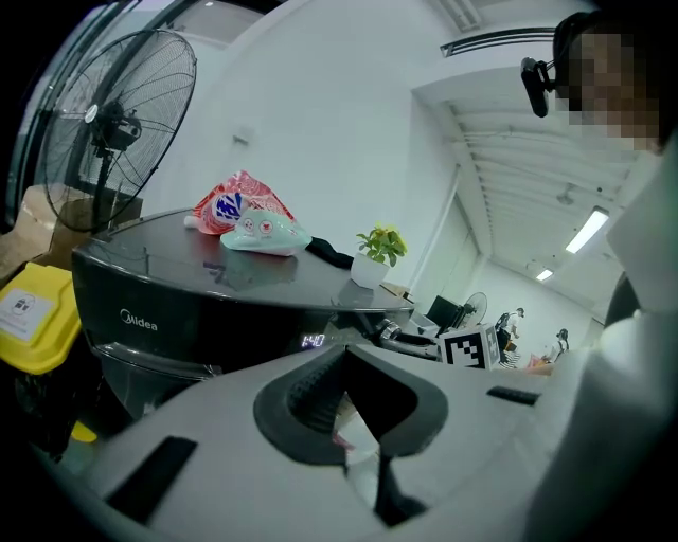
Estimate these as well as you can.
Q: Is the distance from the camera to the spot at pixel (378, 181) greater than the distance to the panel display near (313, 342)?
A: Yep
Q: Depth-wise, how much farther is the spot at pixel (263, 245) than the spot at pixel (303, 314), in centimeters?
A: 8.7cm
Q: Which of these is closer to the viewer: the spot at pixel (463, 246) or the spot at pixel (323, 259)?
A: The spot at pixel (323, 259)
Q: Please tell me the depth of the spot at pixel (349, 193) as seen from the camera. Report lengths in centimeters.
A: 100.4cm
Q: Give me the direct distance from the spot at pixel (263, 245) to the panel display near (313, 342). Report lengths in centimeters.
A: 18.6cm
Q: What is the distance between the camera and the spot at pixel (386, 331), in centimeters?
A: 30.4cm
